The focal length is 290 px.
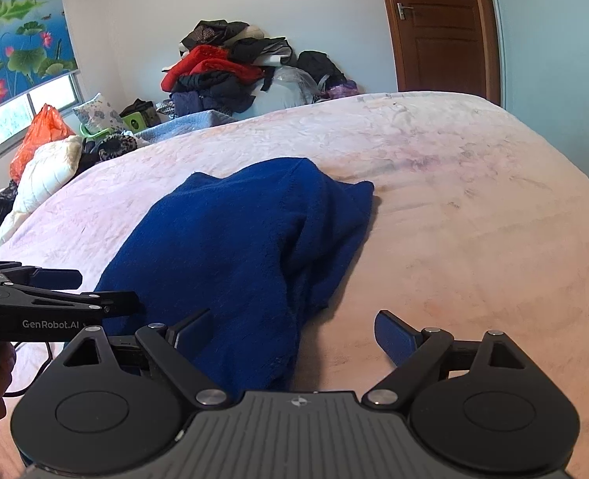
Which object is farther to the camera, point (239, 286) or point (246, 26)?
point (246, 26)

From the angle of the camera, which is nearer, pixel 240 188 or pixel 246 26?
pixel 240 188

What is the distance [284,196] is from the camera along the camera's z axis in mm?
247

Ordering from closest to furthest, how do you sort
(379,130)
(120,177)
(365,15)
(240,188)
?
(240,188) < (379,130) < (120,177) < (365,15)

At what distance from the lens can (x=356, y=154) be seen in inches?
15.00

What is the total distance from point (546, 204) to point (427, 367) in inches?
10.48

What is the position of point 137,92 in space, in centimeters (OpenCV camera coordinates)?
(-162.9, -152.6, 245.2)

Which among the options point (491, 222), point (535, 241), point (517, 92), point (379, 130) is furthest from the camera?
point (517, 92)

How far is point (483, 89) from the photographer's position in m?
1.773

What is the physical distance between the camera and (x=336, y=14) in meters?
1.746

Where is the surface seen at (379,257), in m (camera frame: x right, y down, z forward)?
(0.066, 0.014, 0.220)

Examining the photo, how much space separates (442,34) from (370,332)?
2.411 metres

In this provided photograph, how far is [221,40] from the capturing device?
63.68 inches

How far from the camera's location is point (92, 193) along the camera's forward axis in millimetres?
573

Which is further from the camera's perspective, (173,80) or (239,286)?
(173,80)

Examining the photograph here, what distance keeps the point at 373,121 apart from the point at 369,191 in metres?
0.273

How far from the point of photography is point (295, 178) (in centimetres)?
27.2

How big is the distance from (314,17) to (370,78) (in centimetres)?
67.3

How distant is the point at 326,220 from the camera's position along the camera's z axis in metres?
0.225

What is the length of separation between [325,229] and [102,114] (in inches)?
104.11

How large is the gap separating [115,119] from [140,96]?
57.1cm

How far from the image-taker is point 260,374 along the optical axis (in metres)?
0.128

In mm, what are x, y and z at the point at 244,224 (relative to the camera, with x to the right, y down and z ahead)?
(-40, -12, 229)
